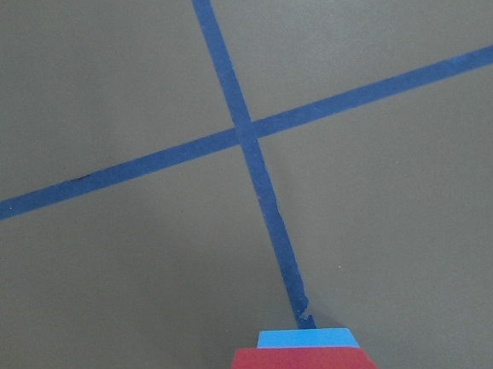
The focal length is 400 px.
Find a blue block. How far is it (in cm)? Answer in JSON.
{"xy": [310, 337], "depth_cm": 19.9}
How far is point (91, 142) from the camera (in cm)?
22.3
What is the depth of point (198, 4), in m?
0.227
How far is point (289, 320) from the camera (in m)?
0.216
